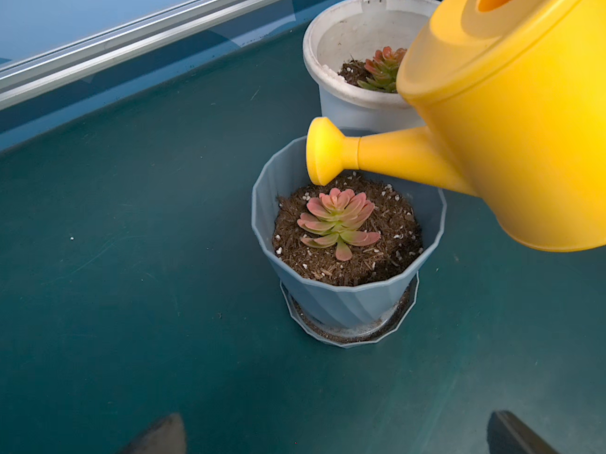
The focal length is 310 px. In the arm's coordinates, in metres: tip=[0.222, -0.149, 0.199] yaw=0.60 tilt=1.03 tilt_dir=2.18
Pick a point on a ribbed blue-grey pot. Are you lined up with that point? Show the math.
Ribbed blue-grey pot: at (349, 300)
Where the gripper would land if it went straight down: (340, 435)
Gap right in the picture ≈ 0.008 m
Gap up in the picture ≈ 0.067 m
Picture right, in the arm's axes = (cos(yaw), sin(yaw)) = (cos(0.60), sin(0.60)) = (0.825, 0.565)
Picture up, in the arm's axes = (-sin(yaw), cos(yaw)) = (-0.565, 0.825)
Move = gap right * picture right + gap up * picture up = 0.008 * (0.825, 0.565) + 0.067 * (-0.565, 0.825) = (-0.031, 0.060) m
Target = tip + move = (0.222, -0.149) + (-0.031, 0.060) = (0.191, -0.089) m
Length of the move = sqrt((-0.031)^2 + 0.060^2) = 0.068 m
Lined up (within 0.02 m)? 0.068 >= 0.02, so no
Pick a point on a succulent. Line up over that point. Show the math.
Succulent: at (338, 221)
Where the gripper would land if it went straight down: (340, 435)
Gap right in the picture ≈ 0.001 m
Gap up in the picture ≈ 0.128 m
Picture right, in the arm's axes = (cos(yaw), sin(yaw)) = (cos(0.60), sin(0.60)) = (0.825, 0.565)
Picture up, in the arm's axes = (-sin(yaw), cos(yaw)) = (-0.565, 0.825)
Move = gap right * picture right + gap up * picture up = 0.001 * (0.825, 0.565) + 0.128 * (-0.565, 0.825) = (-0.071, 0.106) m
Target = tip + move = (0.222, -0.149) + (-0.071, 0.106) = (0.151, -0.043) m
Length of the move = sqrt((-0.071)^2 + 0.106^2) = 0.128 m
Lined up before moving (within 0.02 m)? 0.128 >= 0.02, so no
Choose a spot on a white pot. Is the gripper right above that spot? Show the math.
White pot: at (359, 29)
Where the gripper would land if it went straight down: (340, 435)
Gap right in the picture ≈ 0.025 m
Gap up in the picture ≈ 0.344 m
Picture right, in the arm's axes = (cos(yaw), sin(yaw)) = (cos(0.60), sin(0.60)) = (0.825, 0.565)
Picture up, in the arm's axes = (-sin(yaw), cos(yaw)) = (-0.565, 0.825)
Move = gap right * picture right + gap up * picture up = 0.025 * (0.825, 0.565) + 0.344 * (-0.565, 0.825) = (-0.174, 0.298) m
Target = tip + move = (0.222, -0.149) + (-0.174, 0.298) = (0.048, 0.149) m
Length of the move = sqrt((-0.174)^2 + 0.298^2) = 0.345 m
Lined up (within 0.02 m)? 0.345 >= 0.02, so no
